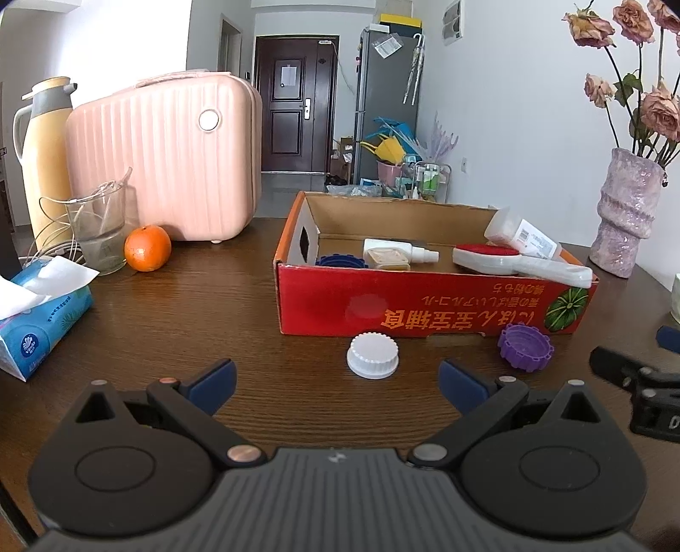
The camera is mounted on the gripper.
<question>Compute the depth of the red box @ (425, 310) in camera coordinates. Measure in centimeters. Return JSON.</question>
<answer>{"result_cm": 25.9}</answer>
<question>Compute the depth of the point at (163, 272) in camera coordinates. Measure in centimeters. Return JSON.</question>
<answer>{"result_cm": 35.4}</answer>
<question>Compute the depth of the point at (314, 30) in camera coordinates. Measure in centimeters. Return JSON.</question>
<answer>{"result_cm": 334.5}</answer>
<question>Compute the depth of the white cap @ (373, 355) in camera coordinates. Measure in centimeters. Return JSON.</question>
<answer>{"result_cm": 23.5}</answer>
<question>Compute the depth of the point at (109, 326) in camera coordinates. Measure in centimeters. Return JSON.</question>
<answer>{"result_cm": 25.8}</answer>
